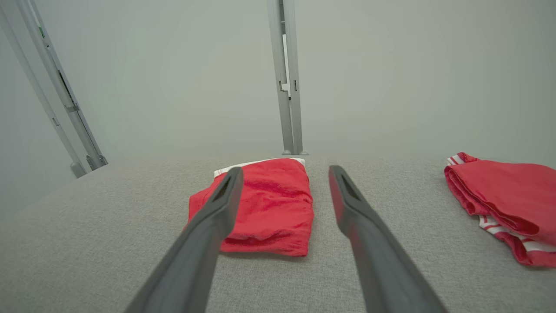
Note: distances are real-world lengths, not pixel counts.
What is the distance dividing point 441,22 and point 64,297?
93.8 cm

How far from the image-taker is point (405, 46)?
60.8cm

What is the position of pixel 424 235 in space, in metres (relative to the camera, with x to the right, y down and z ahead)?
(0.177, 0.096, 0.255)

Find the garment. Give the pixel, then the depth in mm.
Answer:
(264, 204), 291 mm

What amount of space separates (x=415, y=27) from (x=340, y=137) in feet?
1.257

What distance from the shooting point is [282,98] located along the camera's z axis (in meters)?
0.775

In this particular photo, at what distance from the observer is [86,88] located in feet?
3.167

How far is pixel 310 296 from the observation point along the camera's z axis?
21.0 cm

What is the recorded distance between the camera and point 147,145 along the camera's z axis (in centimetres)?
102.8

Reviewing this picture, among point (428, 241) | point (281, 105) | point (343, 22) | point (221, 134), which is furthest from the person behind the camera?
point (221, 134)

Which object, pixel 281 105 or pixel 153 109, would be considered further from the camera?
pixel 153 109

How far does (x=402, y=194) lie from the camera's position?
12.90 inches

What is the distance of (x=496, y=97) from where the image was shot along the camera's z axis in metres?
0.604

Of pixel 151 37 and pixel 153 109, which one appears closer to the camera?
pixel 151 37

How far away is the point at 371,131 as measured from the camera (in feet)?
2.418

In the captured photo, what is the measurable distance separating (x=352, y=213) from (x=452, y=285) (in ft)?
0.702

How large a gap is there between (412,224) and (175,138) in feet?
3.140

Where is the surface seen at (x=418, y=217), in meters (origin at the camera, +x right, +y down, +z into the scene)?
(0.187, 0.082, 0.281)
